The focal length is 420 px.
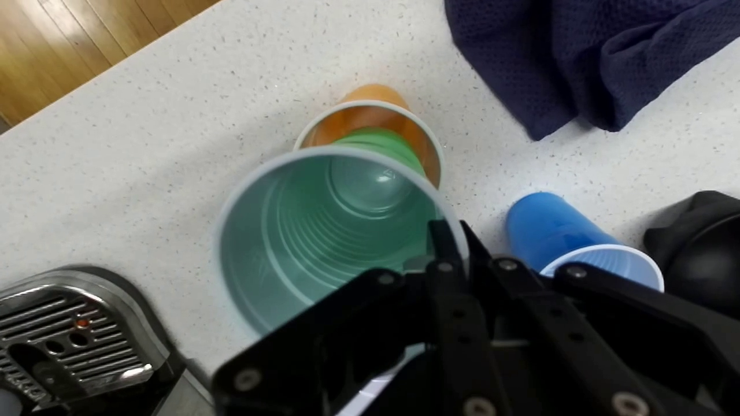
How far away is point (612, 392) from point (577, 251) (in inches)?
8.83

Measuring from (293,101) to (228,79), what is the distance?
0.177 ft

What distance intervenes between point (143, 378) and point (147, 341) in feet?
0.133

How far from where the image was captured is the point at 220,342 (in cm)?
48.0

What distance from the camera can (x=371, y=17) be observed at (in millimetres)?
318

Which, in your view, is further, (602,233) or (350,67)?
(350,67)

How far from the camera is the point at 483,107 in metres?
0.347

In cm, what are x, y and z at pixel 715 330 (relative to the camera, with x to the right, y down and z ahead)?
(7.7, 2.8, 9.6)

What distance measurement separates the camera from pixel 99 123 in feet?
1.192

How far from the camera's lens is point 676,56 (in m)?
0.294

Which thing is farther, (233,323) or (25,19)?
(25,19)

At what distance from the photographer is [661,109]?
344mm

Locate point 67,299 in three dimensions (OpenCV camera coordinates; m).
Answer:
(-0.287, 0.086, 0.399)

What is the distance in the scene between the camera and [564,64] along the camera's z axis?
30.2cm

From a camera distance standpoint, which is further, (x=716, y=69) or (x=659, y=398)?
(x=716, y=69)

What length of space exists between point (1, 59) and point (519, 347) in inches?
60.97

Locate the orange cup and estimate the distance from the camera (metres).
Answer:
(375, 92), 0.327 metres

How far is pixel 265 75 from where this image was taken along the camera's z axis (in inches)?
13.41
